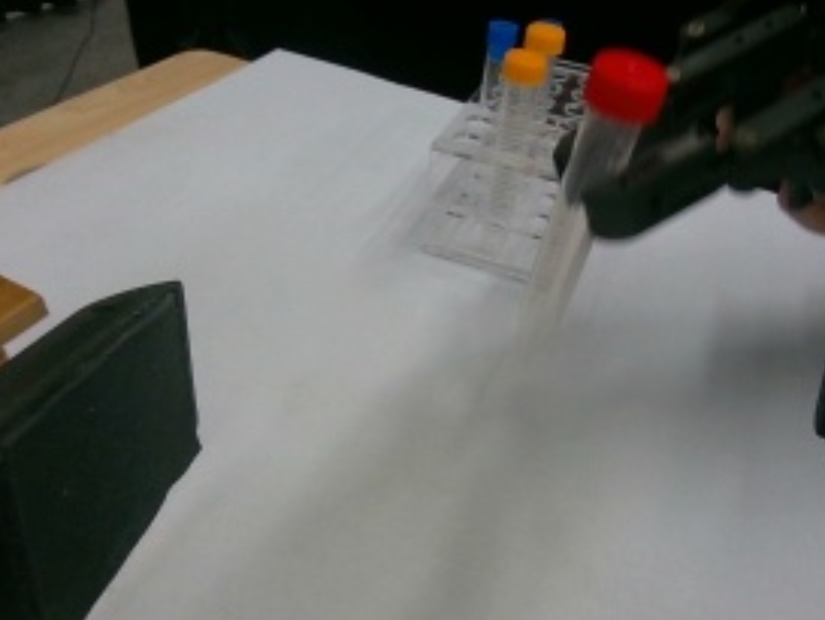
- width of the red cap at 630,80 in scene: 20 millimetres.
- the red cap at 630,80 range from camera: 172 millimetres.
